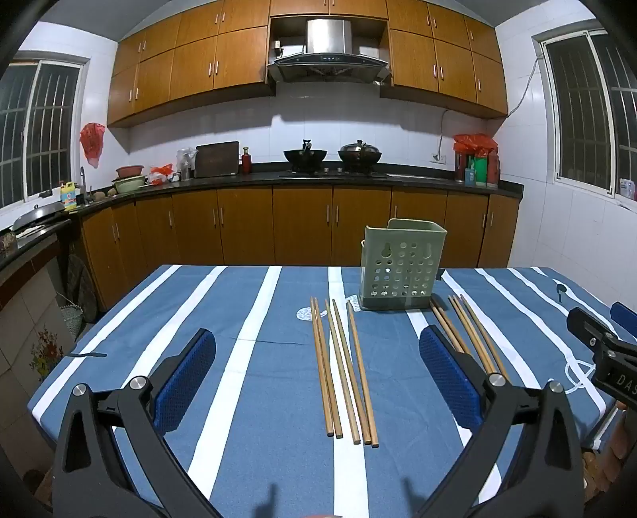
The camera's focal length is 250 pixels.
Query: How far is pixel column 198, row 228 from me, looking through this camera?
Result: Roughly 5.3 feet.
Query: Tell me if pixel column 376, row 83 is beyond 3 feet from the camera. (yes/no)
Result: Yes
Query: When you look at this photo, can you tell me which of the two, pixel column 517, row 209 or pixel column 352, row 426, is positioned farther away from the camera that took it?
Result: Pixel column 517, row 209 is the more distant one.
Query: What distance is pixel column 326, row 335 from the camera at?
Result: Roughly 1.2 feet from the viewpoint.
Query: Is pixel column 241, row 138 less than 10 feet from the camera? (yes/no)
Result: Yes
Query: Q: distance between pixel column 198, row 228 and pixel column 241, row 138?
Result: Looks like 3.0 feet.
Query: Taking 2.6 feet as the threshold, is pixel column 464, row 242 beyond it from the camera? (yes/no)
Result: Yes
